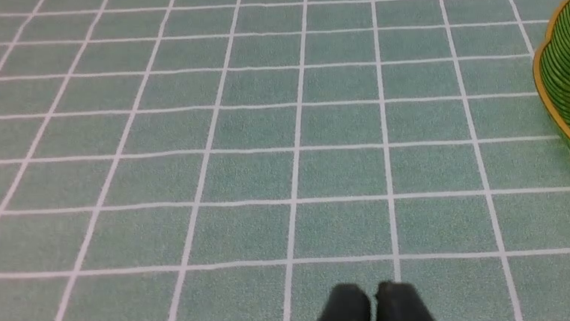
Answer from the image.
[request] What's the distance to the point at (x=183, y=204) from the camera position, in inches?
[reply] 12.9 inches, roughly.
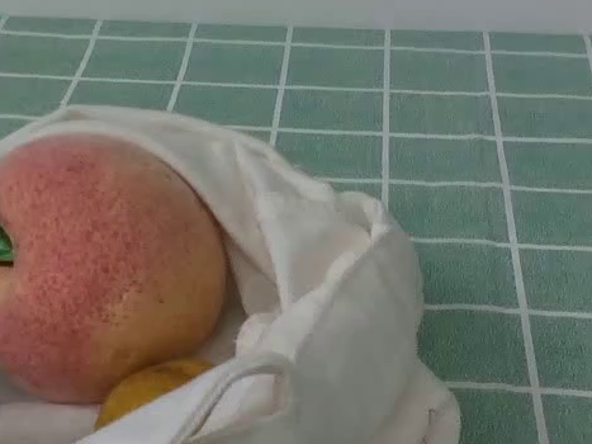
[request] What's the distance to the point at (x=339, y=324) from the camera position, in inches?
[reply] 10.8 inches, roughly.
